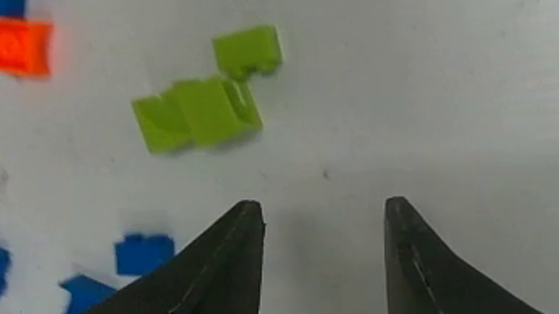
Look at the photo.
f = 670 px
Would the claim 'the green brick seen at [250, 51] sits to the left of the small orange lego seen at [19, 39] from the camera's view' be accurate?
no

Between the green brick seen at [250, 51] and the small orange lego seen at [19, 39], which would max() with key set to pixel x return, the small orange lego seen at [19, 39] or the green brick seen at [250, 51]?
the green brick

